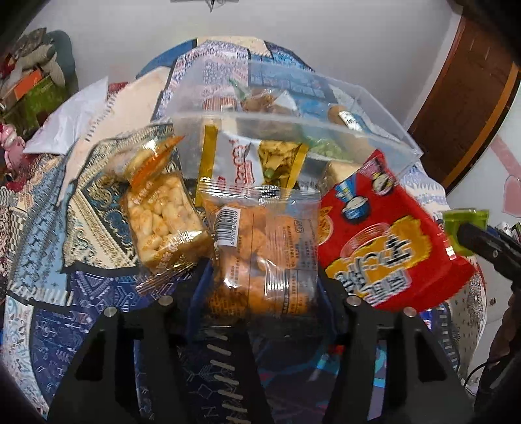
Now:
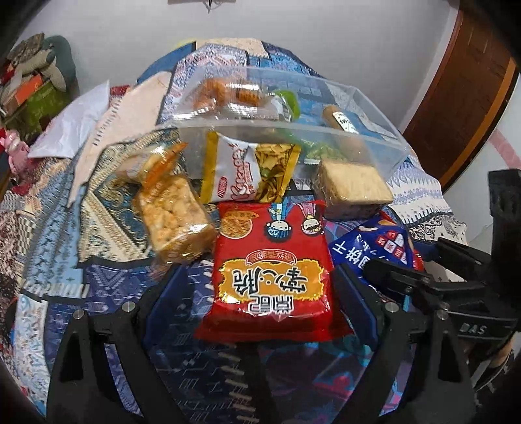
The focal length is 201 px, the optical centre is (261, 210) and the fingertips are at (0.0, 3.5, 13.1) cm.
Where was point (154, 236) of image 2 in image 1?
[141, 244]
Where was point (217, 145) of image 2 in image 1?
[215, 142]
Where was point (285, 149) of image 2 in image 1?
[291, 148]
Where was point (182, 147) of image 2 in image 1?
[176, 142]
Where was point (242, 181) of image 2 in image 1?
[243, 182]
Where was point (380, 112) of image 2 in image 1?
[389, 113]
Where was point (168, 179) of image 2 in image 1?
[159, 178]
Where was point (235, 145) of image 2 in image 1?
[236, 142]
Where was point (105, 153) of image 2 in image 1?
[96, 149]
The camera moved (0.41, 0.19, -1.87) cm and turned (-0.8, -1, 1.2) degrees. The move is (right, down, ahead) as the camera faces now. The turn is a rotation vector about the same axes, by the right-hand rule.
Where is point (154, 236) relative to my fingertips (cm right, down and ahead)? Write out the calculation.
Same point in image 1: (141, 244)
Lens distortion: too large to triangulate
Estimated depth ≈ 12.2 cm
Right of the camera ≈ -7.3 cm
Down from the camera ≈ 1.8 cm
Offset = (right, down, depth) - fingertips = (-7.3, 1.8, 12.2) - (0.0, 3.5, 13.1) = (-7.3, -1.7, -0.9) cm
Would the fingertips close on that exact spot? no
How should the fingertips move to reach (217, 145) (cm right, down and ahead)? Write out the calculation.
Same point in image 1: (215, 142)
Lens distortion: small
With the camera's turn undone = (215, 142) rotated by (0.8, 1, -1.2) degrees = (217, 140)
Shift in y = 140 - 145 = -5 px, too small to triangulate
Estimated depth ≈ 15.4 cm
Right of the camera ≈ -3.6 cm
Down from the camera ≈ -5.2 cm
Offset = (right, down, depth) - fingertips = (-3.6, -5.2, 15.4) - (0.0, 3.5, 13.1) = (-3.6, -8.7, 2.3) cm
Would the fingertips close on that exact spot? no
